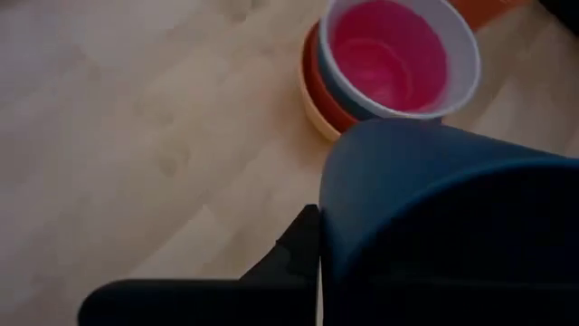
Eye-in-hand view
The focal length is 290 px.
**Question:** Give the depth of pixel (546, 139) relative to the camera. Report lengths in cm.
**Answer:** Approximately 38.5 centimetres

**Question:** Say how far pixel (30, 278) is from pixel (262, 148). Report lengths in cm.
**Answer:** Approximately 23.8 centimetres

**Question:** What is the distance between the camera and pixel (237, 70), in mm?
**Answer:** Approximately 330 millimetres

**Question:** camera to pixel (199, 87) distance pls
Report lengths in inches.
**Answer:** Approximately 12.5 inches

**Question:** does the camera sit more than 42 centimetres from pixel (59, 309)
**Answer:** No

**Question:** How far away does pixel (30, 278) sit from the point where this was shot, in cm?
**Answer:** Approximately 25.3 centimetres

